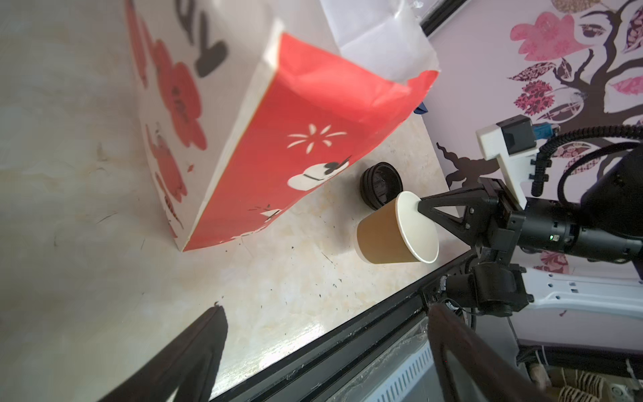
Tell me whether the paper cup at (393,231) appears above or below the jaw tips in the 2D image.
above
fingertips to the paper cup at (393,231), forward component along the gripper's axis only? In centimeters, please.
16.4
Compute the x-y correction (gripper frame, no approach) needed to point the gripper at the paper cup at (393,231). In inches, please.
3.4 right, 3.0 down
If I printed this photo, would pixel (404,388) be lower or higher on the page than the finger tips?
lower
